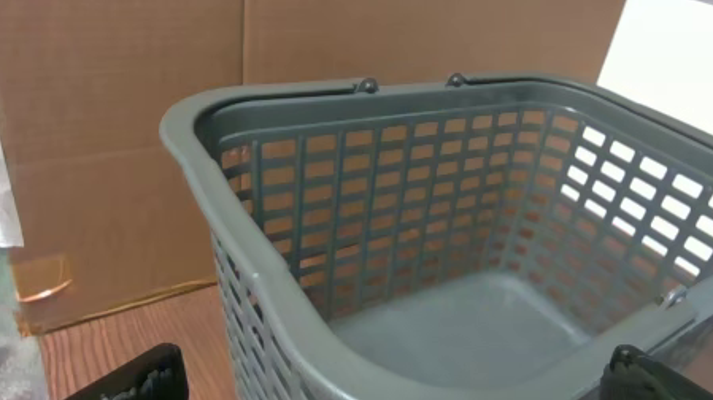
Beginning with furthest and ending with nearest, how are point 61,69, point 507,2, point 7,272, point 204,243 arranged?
point 507,2, point 204,243, point 7,272, point 61,69

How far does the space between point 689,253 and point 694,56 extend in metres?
0.399

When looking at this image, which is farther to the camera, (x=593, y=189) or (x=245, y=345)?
(x=593, y=189)

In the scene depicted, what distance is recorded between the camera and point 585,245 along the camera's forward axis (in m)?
0.532

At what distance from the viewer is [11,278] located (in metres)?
0.475

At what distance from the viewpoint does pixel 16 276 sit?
0.475 m

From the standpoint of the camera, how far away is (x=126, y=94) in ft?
1.453

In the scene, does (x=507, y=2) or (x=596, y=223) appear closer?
(x=596, y=223)

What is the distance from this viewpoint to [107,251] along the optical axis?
0.507m

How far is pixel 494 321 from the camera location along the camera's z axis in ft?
1.827

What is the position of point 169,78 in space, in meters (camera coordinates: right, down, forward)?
(-0.161, -0.105, 0.455)

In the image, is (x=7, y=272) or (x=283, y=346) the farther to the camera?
(x=7, y=272)

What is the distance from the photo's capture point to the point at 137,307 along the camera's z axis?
55.5 centimetres

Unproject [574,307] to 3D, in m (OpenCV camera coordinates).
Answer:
(0.241, 0.119, 0.556)

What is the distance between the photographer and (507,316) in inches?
22.21

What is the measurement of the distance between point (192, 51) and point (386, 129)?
18.1cm

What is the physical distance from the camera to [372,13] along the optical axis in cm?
52.7

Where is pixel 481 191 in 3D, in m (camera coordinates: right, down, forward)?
(0.135, -0.009, 0.546)

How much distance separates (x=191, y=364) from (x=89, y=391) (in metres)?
0.457

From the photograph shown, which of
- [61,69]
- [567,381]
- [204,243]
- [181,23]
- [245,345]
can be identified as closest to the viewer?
[567,381]

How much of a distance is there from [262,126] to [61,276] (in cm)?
26.6

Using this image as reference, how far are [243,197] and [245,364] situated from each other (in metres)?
0.120

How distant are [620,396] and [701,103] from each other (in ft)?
2.548
